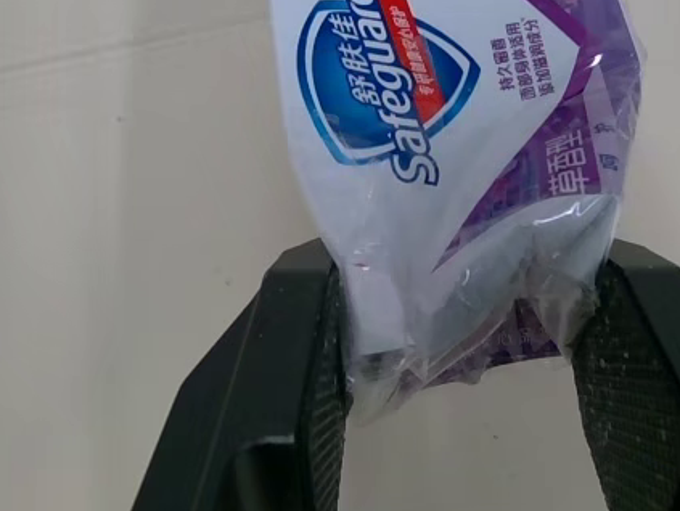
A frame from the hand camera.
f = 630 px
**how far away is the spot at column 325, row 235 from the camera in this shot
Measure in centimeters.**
8.2 cm

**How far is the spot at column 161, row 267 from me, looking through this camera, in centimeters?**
14.9 cm

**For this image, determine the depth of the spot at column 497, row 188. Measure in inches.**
3.3 in

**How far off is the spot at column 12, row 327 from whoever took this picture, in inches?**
6.0 in

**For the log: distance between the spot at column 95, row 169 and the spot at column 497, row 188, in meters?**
0.111 m

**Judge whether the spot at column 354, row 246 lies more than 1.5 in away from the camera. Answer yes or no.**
Yes

